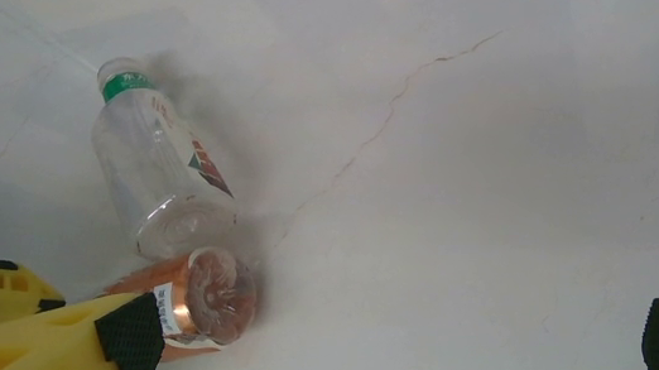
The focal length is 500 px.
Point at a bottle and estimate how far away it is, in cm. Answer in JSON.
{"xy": [172, 197], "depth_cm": 29.6}
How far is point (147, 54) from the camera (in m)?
0.482
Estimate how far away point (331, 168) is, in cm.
34.1
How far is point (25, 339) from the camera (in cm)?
7.2
